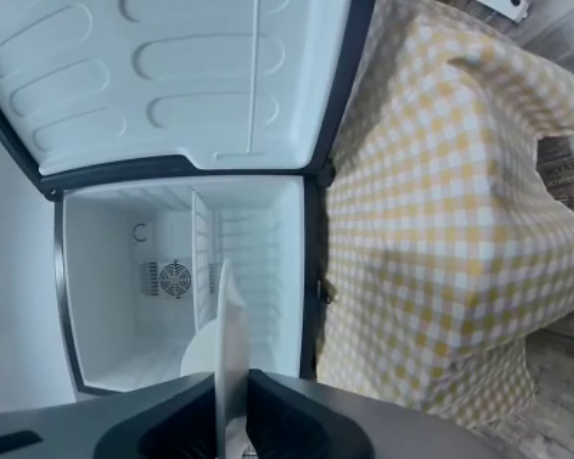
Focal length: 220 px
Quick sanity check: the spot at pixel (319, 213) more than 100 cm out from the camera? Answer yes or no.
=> no
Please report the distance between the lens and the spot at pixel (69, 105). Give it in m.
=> It's about 0.165 m away.
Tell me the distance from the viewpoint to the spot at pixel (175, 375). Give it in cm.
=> Around 32.6 cm.
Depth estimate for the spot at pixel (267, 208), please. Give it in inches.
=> About 21.1 in from the camera.
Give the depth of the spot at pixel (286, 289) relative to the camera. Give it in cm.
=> The camera is 41.6 cm from the spot at pixel (286, 289).
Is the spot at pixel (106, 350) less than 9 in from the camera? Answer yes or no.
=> no
